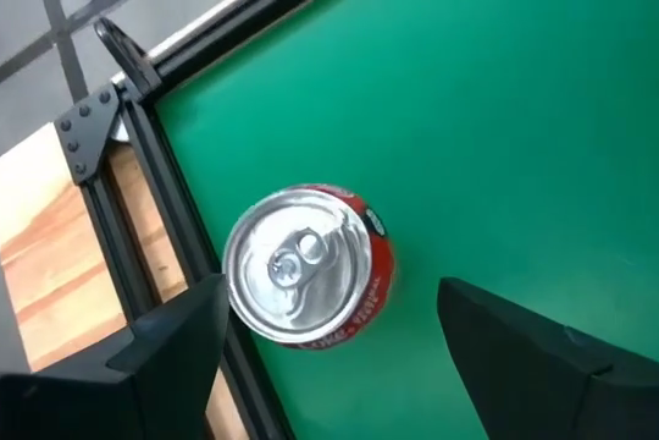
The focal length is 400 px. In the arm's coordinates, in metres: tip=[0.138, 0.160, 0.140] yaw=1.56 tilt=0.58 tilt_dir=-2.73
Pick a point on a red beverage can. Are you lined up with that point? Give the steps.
Red beverage can: at (306, 265)
Going straight down, the gripper lands at: (345, 292)
Gap right in the picture ≈ -0.013 m
Gap up in the picture ≈ 0.009 m
Picture right, in the arm's axes = (cos(yaw), sin(yaw)) = (cos(1.56), sin(1.56)) = (0.011, 1.000)
Picture up, in the arm's axes = (-sin(yaw), cos(yaw)) = (-1.000, 0.011)
Move = gap right * picture right + gap up * picture up = -0.013 * (0.011, 1.000) + 0.009 * (-1.000, 0.011) = (-0.009, -0.013) m
Goal = tip + move = (0.138, 0.160) + (-0.009, -0.013) = (0.129, 0.147) m
Length of the move = sqrt((-0.009)^2 + (-0.013)^2) = 0.016 m
Lined up (within 0.02 m)? 0.016 < 0.02, so yes
